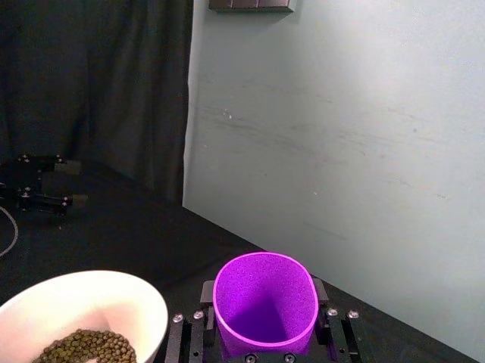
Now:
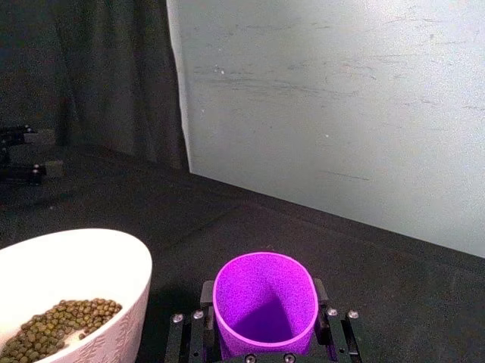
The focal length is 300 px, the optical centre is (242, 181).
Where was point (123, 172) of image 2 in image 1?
[126, 199]
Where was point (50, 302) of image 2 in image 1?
[69, 329]
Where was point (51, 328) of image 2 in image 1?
[69, 355]
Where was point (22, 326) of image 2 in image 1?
[44, 349]
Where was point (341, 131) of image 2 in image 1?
[328, 192]
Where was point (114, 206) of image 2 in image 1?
[118, 235]
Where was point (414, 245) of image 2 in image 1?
[375, 316]
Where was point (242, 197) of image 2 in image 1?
[234, 245]
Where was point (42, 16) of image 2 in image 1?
[77, 41]
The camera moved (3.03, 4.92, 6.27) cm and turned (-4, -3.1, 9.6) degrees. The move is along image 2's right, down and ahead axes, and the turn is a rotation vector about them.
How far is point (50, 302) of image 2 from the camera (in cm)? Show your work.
Match in image 1: (69, 329)
Lens distortion: small
Corrected for the turn = (69, 329) rotated by (4, 3.1, -9.6) degrees = (119, 324)
Disparity in x = 119 - 50 = 69 px
Pixels from centre = 119 - 242 = -123 px
Depth = (focal length * move right - pixels from centre * move ahead) / disparity = (300 * 3.03 - (-123) * 6.27) / 69 = (909 - (-771.21)) / 69 = 1680.21 / 69 = 24.4 cm
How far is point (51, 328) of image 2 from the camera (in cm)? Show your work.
Match in image 1: (69, 355)
Lens distortion: small
Corrected for the turn = (69, 355) rotated by (4, 3.1, -9.6) degrees = (123, 347)
Disparity in x = 123 - 51 = 72 px
Pixels from centre = 123 - 242 = -119 px
Depth = (focal length * move right - pixels from centre * move ahead) / disparity = (300 * 3.03 - (-119) * 6.27) / 72 = (909 - (-746.13)) / 72 = 1655.13 / 72 = 23.0 cm
